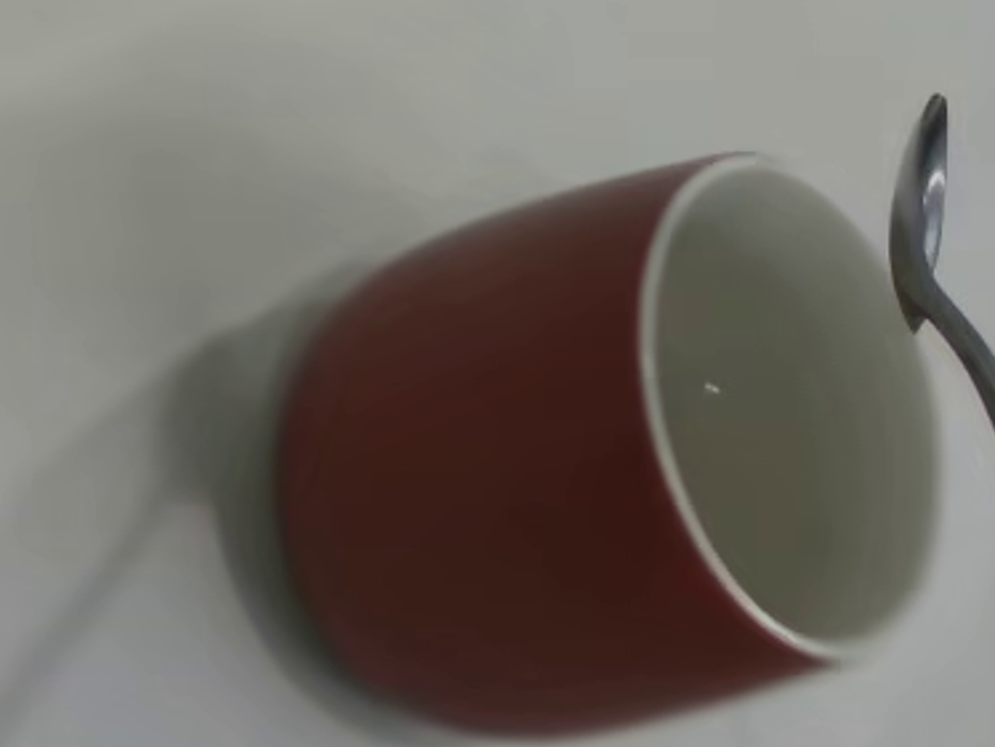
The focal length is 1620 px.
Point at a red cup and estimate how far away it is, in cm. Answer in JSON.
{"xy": [610, 455], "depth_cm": 22.6}
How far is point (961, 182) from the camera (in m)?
0.510
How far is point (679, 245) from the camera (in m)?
0.263
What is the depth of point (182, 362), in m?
0.281
